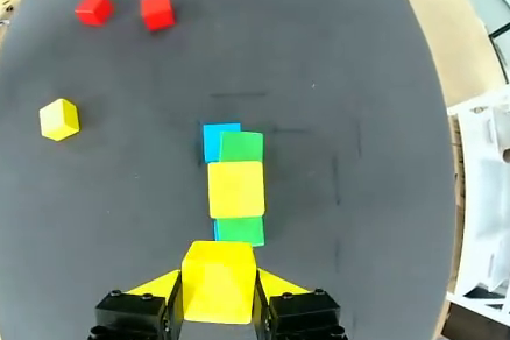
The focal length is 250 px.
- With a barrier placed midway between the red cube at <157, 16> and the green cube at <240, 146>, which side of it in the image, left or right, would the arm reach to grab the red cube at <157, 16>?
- Left
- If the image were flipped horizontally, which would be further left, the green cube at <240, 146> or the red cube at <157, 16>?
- The green cube
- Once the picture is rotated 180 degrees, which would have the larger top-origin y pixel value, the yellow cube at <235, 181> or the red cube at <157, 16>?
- The red cube
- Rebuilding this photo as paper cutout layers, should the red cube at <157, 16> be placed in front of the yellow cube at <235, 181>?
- No
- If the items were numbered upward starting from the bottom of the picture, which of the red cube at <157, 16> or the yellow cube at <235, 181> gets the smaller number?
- The yellow cube
